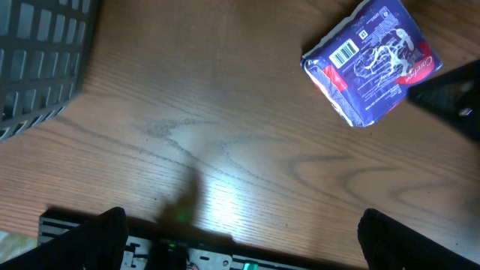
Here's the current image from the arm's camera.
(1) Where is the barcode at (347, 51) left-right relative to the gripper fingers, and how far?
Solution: Right: 0.130 meters.
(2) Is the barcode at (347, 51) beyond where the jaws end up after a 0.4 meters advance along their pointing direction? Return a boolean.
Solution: False
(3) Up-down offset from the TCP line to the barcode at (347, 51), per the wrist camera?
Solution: Up: 0.034 meters.
